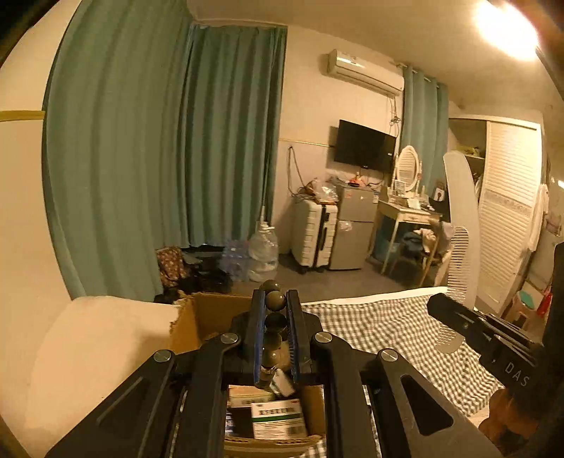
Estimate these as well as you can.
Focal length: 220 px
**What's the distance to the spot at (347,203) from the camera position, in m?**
1.707 m

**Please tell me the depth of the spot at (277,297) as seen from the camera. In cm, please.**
11.5 cm

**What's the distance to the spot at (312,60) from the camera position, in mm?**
1525 mm

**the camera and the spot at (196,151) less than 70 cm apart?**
no

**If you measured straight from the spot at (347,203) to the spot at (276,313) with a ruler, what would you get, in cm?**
173.8 cm

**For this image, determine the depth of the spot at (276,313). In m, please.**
0.114 m

